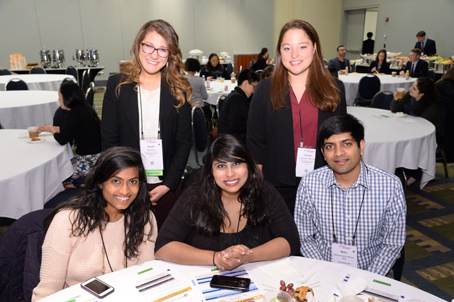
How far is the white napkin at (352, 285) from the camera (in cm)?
133.8
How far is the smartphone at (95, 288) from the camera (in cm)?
133.6
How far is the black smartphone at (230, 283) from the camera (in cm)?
136.3
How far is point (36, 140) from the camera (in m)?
3.266
